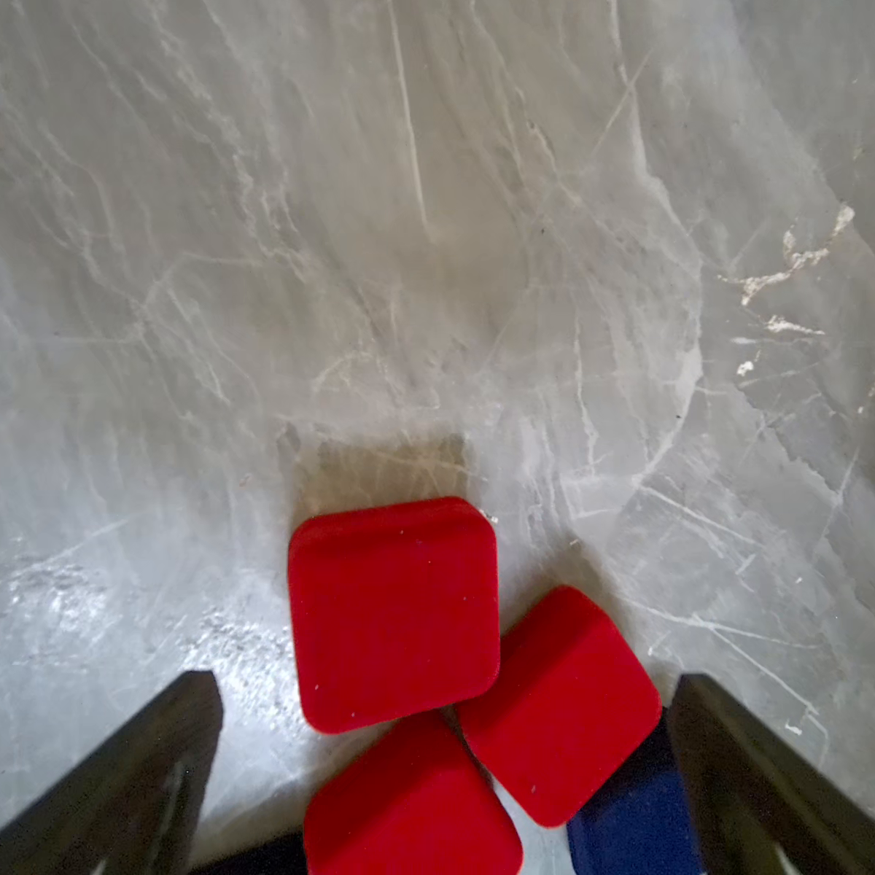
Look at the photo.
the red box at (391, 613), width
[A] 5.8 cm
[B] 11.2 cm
A
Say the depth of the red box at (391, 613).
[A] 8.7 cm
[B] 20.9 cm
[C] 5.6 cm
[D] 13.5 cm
D
